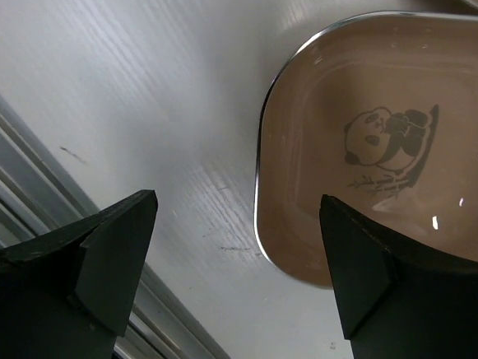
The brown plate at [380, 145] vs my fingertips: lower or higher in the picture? higher
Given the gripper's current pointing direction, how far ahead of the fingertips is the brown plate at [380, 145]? 4.4 cm
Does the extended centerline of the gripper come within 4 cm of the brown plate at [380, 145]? no
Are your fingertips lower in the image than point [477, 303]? no
